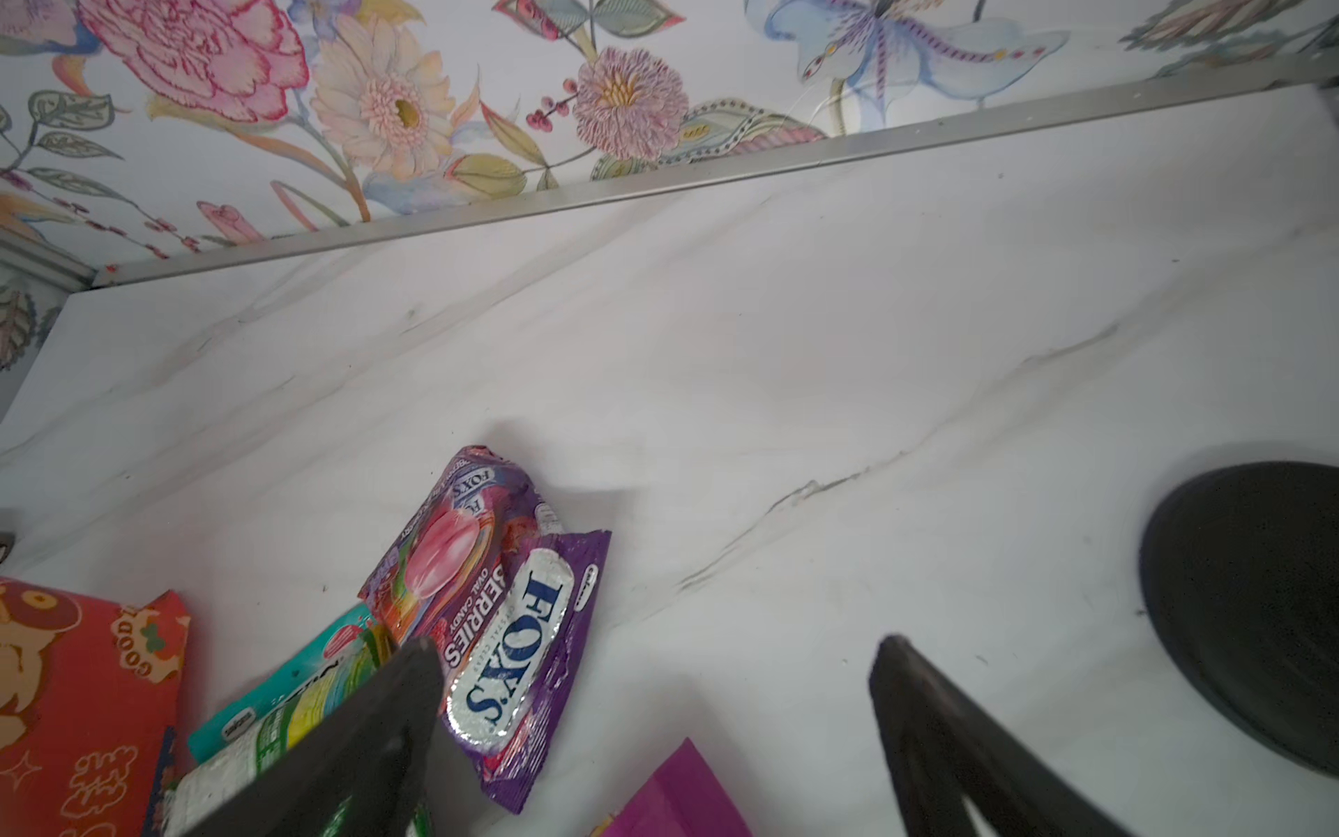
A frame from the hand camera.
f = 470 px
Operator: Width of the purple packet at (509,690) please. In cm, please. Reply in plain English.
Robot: Best guess: 5.3cm.
